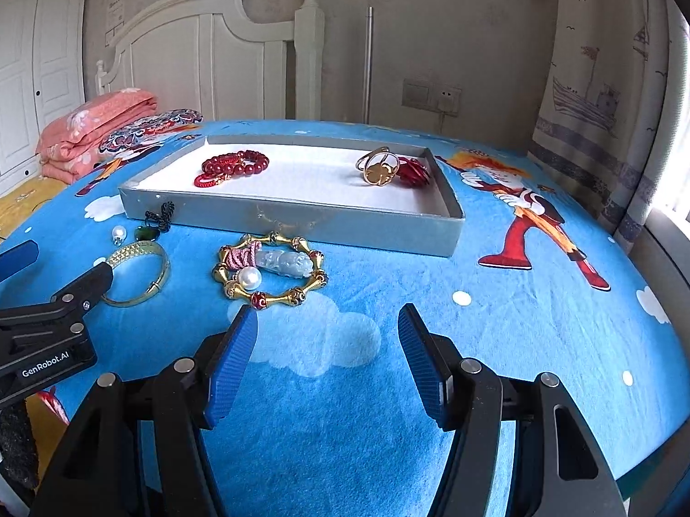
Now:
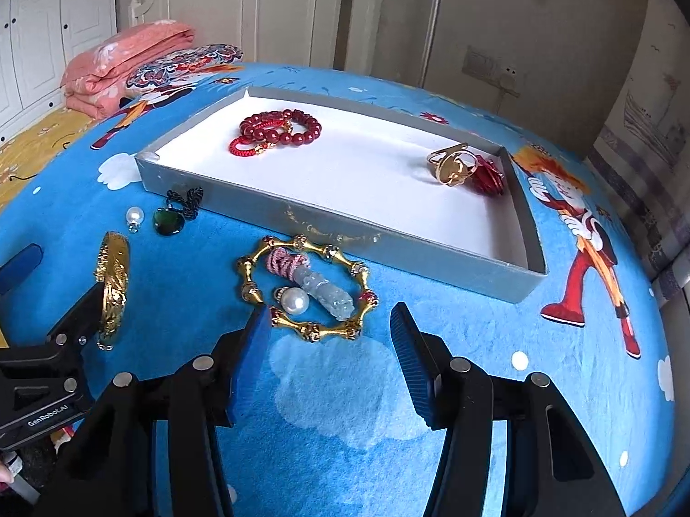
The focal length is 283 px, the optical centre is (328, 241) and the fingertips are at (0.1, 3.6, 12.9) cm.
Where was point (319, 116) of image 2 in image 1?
[267, 152]
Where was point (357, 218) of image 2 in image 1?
[297, 201]
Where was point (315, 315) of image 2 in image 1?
[266, 287]
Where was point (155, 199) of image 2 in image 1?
[135, 222]
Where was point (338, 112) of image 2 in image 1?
[283, 146]
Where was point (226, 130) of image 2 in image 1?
[191, 171]
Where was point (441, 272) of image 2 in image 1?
[371, 240]
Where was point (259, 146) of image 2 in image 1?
[218, 178]
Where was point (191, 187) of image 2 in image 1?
[164, 202]
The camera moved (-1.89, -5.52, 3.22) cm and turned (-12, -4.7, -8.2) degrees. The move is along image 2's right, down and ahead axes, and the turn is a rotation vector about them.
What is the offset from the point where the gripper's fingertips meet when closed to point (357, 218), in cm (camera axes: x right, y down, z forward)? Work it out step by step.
In image 1: (297, 201)
Lens distortion: small
Without the rotation = (297, 201) rotated by (12, 4.7, 8.2) degrees = (330, 136)
Parallax in y = 136 - 218 = -82 px
Pixels from centre = 136 - 241 = -105 px
Depth = (focal length × move down - pixels from centre × move ahead) / parallax = (283 × (-5.52) - (-105) × 3.22) / (-82) = (-1562.16 - (-338.1)) / (-82) = -1224.06 / (-82) = 14.9 cm
Right of the camera = (x - centre x) × depth / focal length = (357 - 328) × 14.9 / 283 = 1.5 cm
Down from the camera = (y - centre y) × depth / focal length = (218 - 241) × 14.9 / 283 = -1.2 cm
Offset = (right, down, depth) - fingertips = (1.5, -1.2, 14.9) - (0.1, 3.6, 12.9) = (1.4, -4.8, 2.0) cm
Would closing now pinch that exact spot? no
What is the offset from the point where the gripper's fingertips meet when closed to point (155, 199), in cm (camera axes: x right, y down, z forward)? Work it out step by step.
In image 1: (135, 222)
Lens distortion: noticeable, but triangulation still works here
Without the rotation = (135, 222) rotated by (12, 4.7, 8.2) degrees = (168, 137)
Parallax in y = 137 - 199 = -62 px
Pixels from centre = 137 - 241 = -104 px
Depth = (focal length × move down - pixels from centre × move ahead) / parallax = (283 × (-5.52) - (-104) × 3.22) / (-62) = (-1562.16 - (-334.88)) / (-62) = -1227.28 / (-62) = 19.8 cm
Right of the camera ≈ -14.1 cm
Down from the camera ≈ -3.4 cm
Offset = (right, down, depth) - fingertips = (-14.1, -3.4, 19.8) - (0.1, 3.6, 12.9) = (-14.2, -7.0, 6.9) cm
Would closing now pinch that exact spot? no
